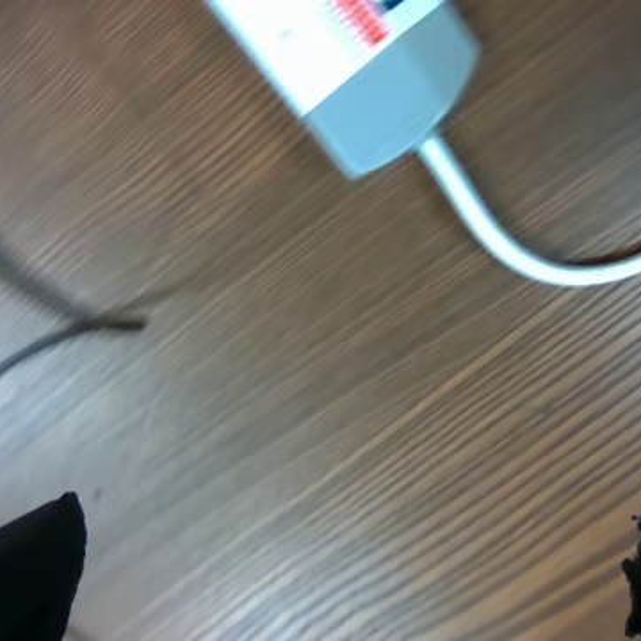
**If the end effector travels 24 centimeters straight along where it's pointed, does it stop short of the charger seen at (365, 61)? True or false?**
false

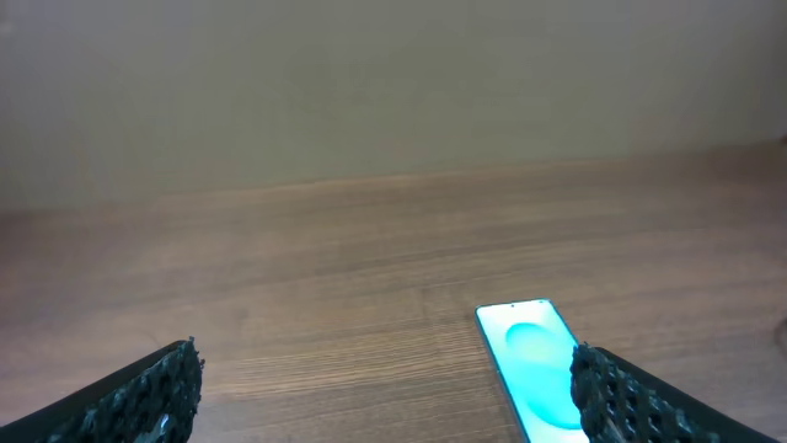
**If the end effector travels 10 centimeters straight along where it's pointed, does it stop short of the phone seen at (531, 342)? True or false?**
true

